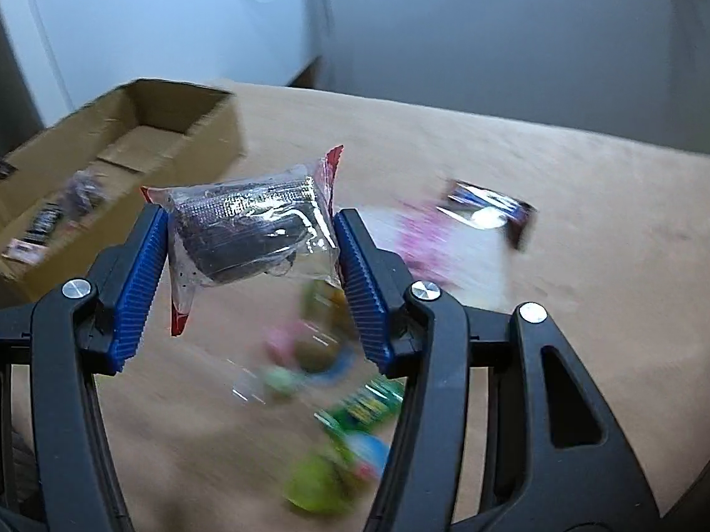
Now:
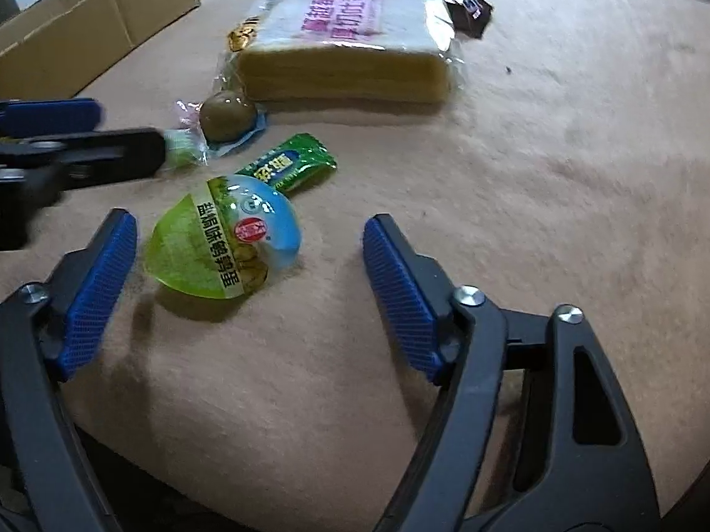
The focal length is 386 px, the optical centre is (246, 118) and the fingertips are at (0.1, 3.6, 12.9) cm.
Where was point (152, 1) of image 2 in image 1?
[202, 157]
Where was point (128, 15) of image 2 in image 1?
[180, 172]
